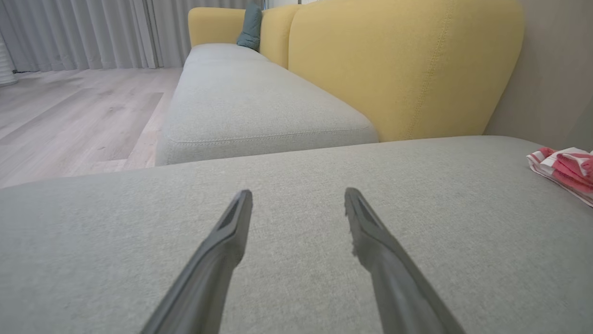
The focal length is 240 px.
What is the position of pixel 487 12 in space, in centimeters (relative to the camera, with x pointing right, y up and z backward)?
(41.5, 33.8, -49.7)

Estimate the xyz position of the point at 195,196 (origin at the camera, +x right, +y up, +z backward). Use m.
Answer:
(-0.116, -0.035, -0.267)

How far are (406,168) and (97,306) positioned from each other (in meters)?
0.366

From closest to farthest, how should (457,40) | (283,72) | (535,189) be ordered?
(535,189)
(457,40)
(283,72)

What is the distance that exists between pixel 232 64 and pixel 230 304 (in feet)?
3.944

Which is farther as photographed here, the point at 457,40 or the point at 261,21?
the point at 261,21

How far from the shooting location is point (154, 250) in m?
0.197

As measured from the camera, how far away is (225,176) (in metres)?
0.310

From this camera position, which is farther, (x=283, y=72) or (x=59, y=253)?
(x=283, y=72)

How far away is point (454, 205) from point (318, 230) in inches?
6.59

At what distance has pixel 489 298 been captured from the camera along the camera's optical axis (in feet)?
0.562

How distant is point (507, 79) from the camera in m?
0.615

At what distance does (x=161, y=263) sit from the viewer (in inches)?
7.32

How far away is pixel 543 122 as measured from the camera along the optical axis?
57.2 cm

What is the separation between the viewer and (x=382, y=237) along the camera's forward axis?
0.250 feet

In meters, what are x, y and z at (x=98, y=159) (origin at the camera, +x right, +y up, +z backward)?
(-0.900, 0.034, -1.044)

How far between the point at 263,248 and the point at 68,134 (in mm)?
1648

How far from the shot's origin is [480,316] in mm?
159

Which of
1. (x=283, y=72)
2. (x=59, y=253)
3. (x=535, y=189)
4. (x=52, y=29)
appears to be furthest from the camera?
(x=52, y=29)

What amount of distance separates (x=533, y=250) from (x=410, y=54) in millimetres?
508

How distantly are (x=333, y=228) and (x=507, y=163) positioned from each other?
14.14 inches

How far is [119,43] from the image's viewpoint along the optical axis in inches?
111.97

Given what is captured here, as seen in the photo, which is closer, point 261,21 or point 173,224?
point 173,224
